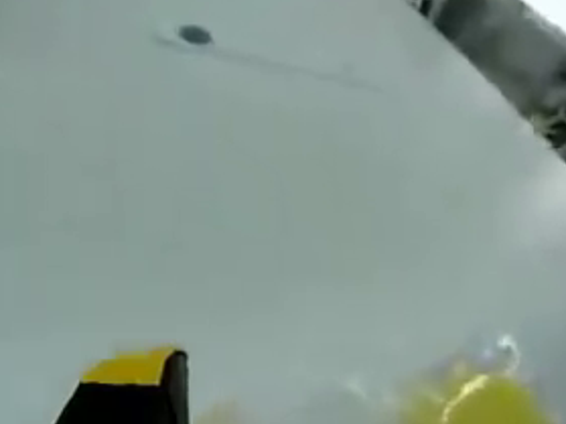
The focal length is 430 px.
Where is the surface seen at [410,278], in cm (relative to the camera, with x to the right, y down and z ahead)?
(9.5, 5.2, 31.5)

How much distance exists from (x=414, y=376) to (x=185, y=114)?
257 millimetres

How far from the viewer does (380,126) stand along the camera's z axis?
0.46m

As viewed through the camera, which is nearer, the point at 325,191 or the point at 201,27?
the point at 325,191

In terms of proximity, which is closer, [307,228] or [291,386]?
[291,386]

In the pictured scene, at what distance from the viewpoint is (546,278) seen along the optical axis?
15.27 inches

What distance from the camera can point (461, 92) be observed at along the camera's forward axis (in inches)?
27.29

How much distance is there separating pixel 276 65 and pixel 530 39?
757 mm

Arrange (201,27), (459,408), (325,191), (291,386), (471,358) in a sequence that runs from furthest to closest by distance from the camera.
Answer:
1. (201,27)
2. (325,191)
3. (471,358)
4. (291,386)
5. (459,408)

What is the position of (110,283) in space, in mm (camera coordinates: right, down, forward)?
(-96, 39, 219)

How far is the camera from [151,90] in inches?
13.36

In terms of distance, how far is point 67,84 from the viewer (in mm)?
299

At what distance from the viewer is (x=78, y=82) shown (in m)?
0.31

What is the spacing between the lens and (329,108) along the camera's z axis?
1.456ft

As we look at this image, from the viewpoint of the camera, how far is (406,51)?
2.339 ft

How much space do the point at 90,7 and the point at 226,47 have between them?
16.1cm

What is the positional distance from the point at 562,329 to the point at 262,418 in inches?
12.06

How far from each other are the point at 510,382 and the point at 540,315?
6.36 inches

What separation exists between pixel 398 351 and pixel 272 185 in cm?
15.0

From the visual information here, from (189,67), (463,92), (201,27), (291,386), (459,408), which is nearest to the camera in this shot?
(459,408)

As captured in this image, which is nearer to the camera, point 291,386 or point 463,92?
point 291,386

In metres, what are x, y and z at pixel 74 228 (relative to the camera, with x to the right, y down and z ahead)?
(-0.124, 0.013, 0.230)

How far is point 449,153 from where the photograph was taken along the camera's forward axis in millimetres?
493
